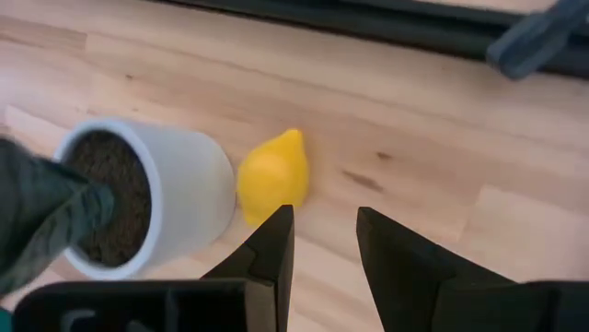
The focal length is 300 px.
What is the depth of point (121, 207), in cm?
16.9
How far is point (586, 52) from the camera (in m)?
0.136
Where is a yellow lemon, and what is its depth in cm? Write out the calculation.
Location: (272, 177)
Edge pixels: (237, 195), (307, 161)
Size in the image = √((307 − 237)² + (195 − 161)²) = 78 px
Real size ≈ 5.0 cm
Depth = focal length × real size / size in the image = 300 × 5.0 / 78 = 19.2 cm
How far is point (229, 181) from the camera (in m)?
0.215
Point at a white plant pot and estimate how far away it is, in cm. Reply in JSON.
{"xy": [147, 198], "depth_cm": 16.4}
